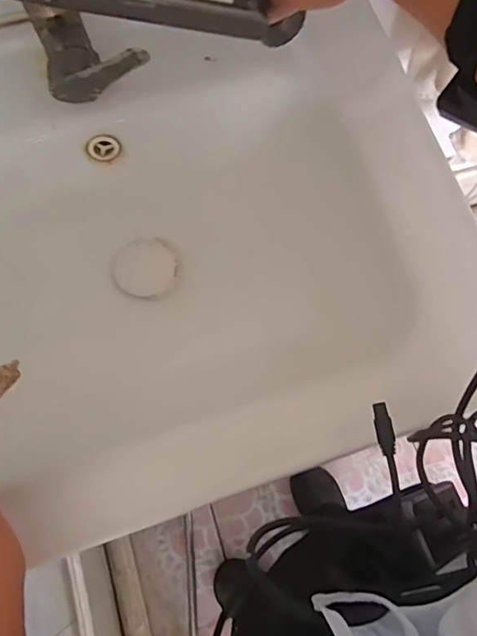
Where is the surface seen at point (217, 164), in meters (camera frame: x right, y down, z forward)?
(-0.022, -0.165, 0.547)

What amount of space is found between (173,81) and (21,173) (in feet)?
0.568

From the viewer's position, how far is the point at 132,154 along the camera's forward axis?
1.758ft

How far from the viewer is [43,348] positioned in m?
0.518

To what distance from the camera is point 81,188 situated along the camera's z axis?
531mm

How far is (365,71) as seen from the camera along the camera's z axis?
469 millimetres

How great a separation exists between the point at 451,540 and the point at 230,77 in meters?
0.448

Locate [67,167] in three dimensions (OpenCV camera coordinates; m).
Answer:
(-0.169, -0.151, 0.521)

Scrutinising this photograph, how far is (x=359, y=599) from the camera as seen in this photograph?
11.20 inches

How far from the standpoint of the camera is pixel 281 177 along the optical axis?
540 mm

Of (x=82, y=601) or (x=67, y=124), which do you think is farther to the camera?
(x=82, y=601)

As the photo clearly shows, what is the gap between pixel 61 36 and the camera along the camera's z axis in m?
0.438

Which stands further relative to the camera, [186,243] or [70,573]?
[70,573]

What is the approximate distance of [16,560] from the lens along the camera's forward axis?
1.059 feet

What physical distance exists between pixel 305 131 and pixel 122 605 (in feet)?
3.312

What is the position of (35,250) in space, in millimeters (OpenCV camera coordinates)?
(-198, -67, 519)

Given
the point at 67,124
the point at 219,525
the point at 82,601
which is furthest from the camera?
the point at 219,525

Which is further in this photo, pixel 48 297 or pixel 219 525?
pixel 219 525

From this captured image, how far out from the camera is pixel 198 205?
561 mm

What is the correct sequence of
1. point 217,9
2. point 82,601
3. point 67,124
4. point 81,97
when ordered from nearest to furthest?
point 217,9, point 81,97, point 67,124, point 82,601

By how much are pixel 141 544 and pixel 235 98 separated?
96.1 centimetres

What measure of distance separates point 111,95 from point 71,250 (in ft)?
0.522

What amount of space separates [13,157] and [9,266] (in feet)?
0.343
